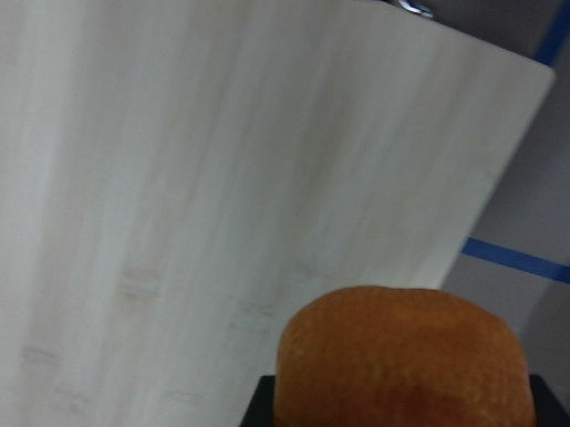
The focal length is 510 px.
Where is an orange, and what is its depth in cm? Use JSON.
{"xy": [402, 384], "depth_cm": 12.3}
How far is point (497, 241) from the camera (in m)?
0.261
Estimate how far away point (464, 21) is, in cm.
21.5
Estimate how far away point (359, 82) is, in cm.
21.5
